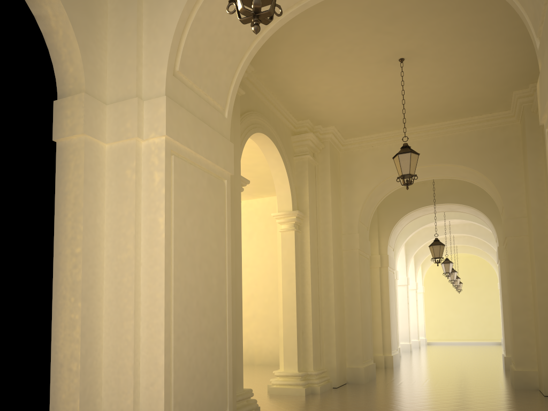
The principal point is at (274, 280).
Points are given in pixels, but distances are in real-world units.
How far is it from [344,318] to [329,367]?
156cm

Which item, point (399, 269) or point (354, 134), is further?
point (399, 269)

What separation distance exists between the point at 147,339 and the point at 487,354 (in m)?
20.7

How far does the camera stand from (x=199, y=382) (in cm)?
522

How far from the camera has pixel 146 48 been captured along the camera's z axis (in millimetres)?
5077

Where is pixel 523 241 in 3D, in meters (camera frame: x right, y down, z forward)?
(5.89, -0.92, 11.06)

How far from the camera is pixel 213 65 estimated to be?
18.5ft

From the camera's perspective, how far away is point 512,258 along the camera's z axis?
11.1 m

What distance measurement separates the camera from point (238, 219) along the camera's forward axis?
313 inches

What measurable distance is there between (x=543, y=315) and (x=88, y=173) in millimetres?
9331

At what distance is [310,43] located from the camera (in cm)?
839

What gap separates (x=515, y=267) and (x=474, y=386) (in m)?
3.03

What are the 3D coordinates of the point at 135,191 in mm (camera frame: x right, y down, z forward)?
(-1439, -916, 4857)

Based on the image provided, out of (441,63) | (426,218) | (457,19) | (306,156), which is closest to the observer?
(457,19)

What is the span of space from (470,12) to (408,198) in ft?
30.5

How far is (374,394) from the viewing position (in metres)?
10.5

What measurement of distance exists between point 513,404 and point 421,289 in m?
24.1

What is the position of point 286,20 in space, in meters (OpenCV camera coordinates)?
(0.15, -3.31, 5.96)

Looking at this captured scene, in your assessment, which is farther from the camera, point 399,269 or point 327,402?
point 399,269

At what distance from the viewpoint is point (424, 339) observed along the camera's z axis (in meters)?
31.9

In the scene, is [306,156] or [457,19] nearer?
[457,19]

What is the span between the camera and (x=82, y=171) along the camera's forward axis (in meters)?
4.77

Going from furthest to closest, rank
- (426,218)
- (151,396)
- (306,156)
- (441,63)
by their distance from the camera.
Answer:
(426,218), (306,156), (441,63), (151,396)
